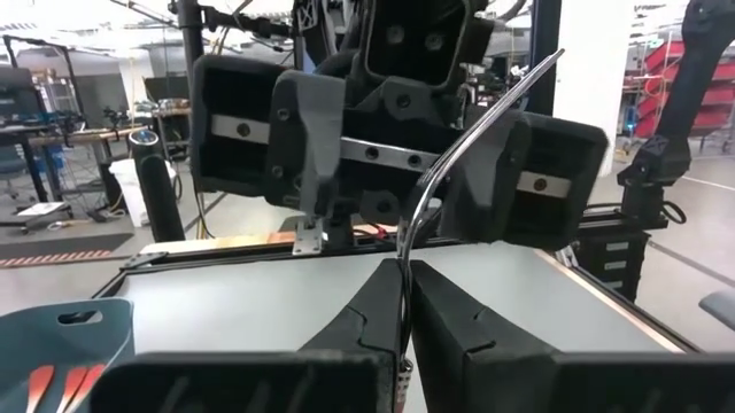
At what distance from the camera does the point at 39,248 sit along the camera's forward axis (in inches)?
120.63

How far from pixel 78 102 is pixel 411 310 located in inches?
219.70

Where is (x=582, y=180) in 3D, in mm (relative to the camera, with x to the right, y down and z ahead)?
(98, -13, 170)

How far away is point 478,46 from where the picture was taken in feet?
0.582

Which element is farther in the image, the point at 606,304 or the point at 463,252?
the point at 463,252

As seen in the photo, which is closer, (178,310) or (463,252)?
(178,310)

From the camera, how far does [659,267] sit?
2325 millimetres

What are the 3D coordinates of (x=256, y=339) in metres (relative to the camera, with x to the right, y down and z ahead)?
(-0.139, 0.158, 0.452)

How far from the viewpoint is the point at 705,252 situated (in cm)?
247.5

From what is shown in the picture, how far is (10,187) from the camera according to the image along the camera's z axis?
12.408 ft

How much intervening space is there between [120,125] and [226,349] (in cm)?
529.0

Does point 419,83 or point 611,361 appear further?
point 419,83

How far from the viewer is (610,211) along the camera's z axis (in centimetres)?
76.0

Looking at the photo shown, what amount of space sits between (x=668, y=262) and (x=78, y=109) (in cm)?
590.2

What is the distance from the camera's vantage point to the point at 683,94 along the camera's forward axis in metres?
0.632

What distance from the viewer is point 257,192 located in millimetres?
178

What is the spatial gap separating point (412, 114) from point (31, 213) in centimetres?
464.6
